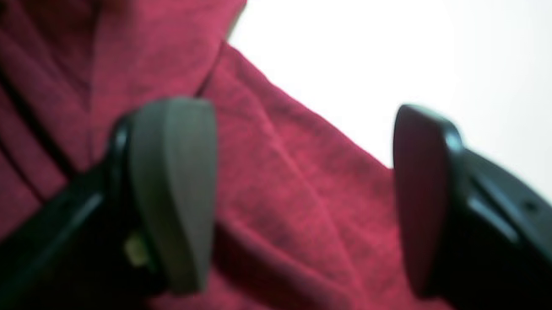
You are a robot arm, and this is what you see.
The surface at (510, 111) has a depth from the camera of 23.4 cm.
In camera coordinates, the surface at (432, 253) has a depth of 8.4 cm.
From the viewpoint of this photo, the surface at (352, 173) is 21.2 cm away.
